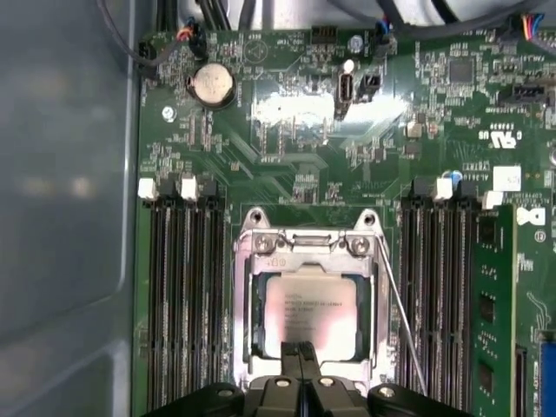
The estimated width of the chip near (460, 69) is 1.2 centimeters.
